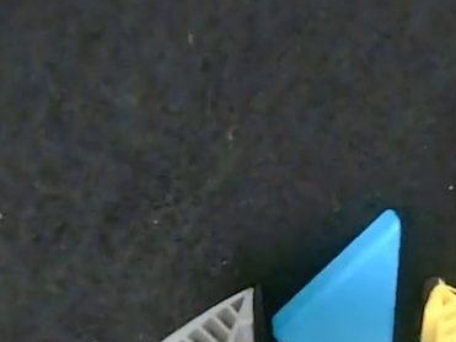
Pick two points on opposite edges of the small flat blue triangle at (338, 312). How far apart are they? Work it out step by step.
True span ~ 2.3 cm
Edges: (280, 308), (395, 316)
Span in pixels = sqrt((395 - 280)**2 + (316 - 308)**2) = 115 px
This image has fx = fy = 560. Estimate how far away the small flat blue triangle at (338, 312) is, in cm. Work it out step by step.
Depth = focal length * true span / span in pixels = 560 * 2.3 / 115 = 11.2 cm
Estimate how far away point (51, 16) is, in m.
0.09
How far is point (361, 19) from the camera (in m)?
0.09
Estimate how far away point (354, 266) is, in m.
0.11
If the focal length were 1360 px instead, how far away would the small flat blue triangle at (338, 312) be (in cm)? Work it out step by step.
Depth = focal length * true span / span in pixels = 1360 * 2.3 / 115 = 27.2 cm
